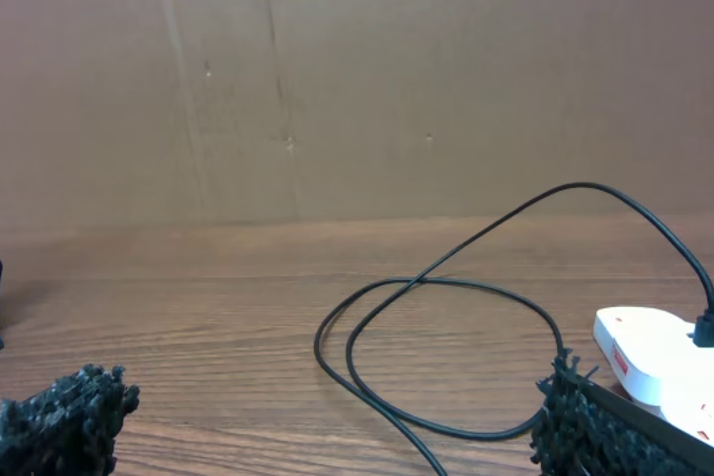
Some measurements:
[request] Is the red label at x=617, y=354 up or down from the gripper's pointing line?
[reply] Down
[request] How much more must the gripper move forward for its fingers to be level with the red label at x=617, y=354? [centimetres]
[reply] Roughly 16.5 centimetres
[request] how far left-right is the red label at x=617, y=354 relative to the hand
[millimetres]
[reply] Right by 191 millimetres
